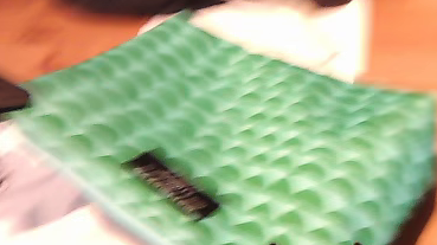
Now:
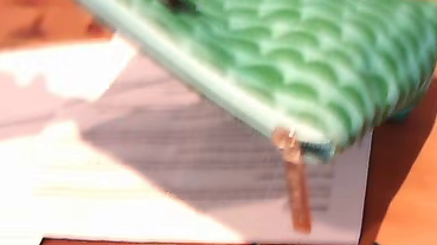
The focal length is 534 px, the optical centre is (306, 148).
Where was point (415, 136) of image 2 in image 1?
hidden
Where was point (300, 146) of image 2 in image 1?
moved
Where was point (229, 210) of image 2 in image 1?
out of view
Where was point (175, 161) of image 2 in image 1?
hidden
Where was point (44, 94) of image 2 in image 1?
hidden
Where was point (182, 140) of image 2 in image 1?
hidden
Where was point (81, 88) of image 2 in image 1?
hidden
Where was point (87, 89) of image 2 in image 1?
hidden
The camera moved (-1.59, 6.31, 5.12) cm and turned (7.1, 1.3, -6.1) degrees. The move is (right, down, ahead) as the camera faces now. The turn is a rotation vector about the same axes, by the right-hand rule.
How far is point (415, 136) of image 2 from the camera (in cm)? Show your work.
In image 1: hidden, so can't triangulate
Depth: about 27.3 cm
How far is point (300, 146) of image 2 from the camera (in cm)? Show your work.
In image 1: it moved, so can't triangulate
Depth: about 15.5 cm
